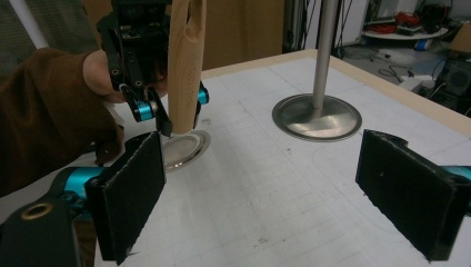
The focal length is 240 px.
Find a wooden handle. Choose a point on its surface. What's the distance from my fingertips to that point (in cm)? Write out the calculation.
Where the fingertips would meet: pixel (254, 147), depth ≈ 11.2 cm
Wooden handle: pixel (186, 16), depth ≈ 13.9 cm
Ahead = object depth − fingertip depth = 13.9 − 11.2 = 2.7 cm
Right of the fingertips ≈ -3.7 cm
Down from the fingertips ≈ -7.4 cm
Distance = √(ahead² + right² + down²) = √(2.7² + (-3.7)² + (-7.4)²) = 8.7 cm
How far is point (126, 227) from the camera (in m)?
0.069
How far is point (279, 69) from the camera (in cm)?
59.1
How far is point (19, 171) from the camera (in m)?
0.309
